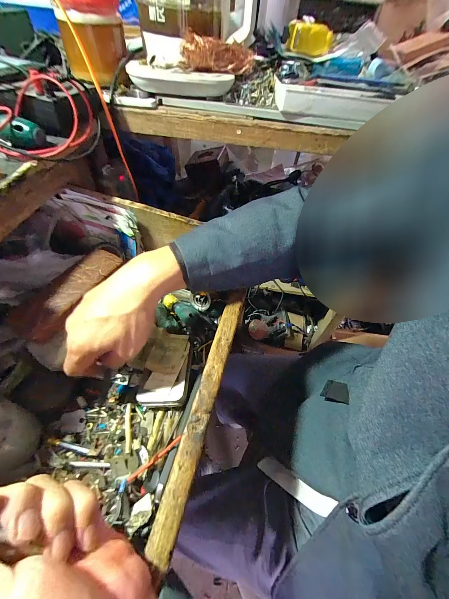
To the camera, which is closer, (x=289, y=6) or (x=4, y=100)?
(x=4, y=100)

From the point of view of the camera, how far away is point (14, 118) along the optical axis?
0.950 feet

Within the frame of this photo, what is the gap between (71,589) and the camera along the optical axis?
4.82 inches

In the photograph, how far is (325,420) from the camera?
36.2 cm

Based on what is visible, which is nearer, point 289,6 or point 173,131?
point 173,131

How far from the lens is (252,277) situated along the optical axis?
11.50 inches

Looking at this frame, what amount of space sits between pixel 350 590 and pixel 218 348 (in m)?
0.312

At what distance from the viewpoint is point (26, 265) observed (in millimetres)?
339

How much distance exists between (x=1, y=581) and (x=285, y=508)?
33.8 centimetres

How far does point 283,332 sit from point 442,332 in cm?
64.8

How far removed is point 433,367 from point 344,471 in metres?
0.209

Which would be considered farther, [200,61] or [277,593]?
[200,61]

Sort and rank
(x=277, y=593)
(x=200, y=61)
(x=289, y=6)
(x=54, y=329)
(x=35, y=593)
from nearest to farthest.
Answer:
(x=35, y=593) → (x=54, y=329) → (x=277, y=593) → (x=200, y=61) → (x=289, y=6)

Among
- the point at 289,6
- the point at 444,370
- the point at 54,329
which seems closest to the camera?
the point at 444,370

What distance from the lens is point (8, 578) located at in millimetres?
120

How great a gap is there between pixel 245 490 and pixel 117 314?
338 millimetres

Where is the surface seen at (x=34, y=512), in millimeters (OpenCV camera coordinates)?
(-112, 126, 147)

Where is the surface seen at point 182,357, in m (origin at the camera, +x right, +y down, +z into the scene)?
(-0.056, 0.077, 0.330)

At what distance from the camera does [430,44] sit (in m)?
1.752

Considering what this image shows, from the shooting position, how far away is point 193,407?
0.233m

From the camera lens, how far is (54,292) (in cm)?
30.7

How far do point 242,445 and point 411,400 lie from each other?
32.3cm

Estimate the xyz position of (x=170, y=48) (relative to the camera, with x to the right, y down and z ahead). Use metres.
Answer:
(-0.083, -0.382, 0.379)
